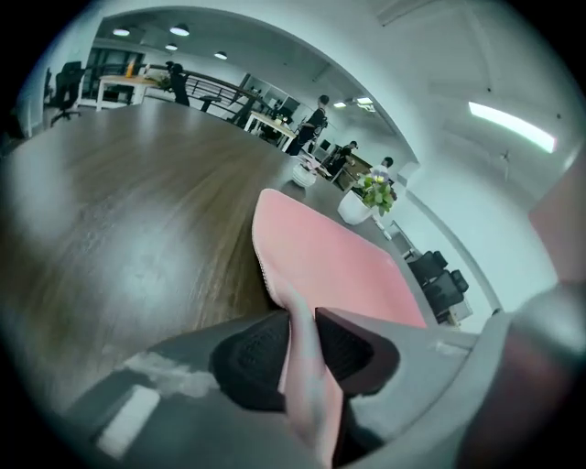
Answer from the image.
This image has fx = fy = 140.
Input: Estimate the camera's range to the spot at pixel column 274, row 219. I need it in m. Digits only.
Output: 0.155
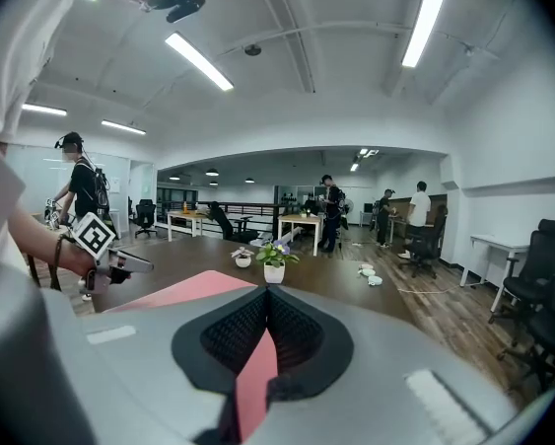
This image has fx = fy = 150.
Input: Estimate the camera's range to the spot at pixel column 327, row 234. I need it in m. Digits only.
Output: 3.040
